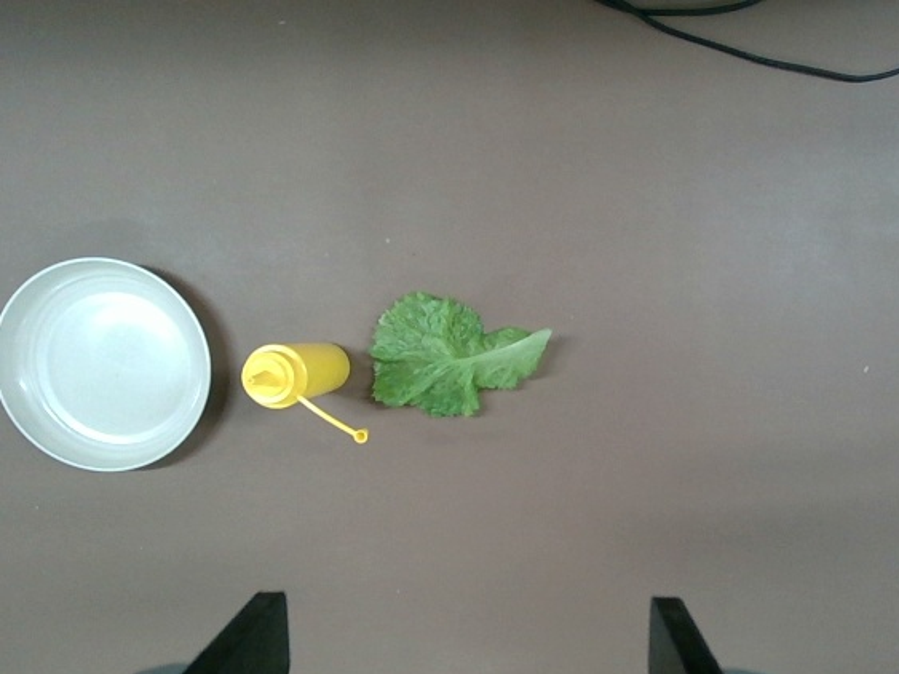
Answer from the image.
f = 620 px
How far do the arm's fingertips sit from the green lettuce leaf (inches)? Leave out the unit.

16.6

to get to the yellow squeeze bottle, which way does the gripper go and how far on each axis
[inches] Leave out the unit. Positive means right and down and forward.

(-6.1, -1.4, +11.3)

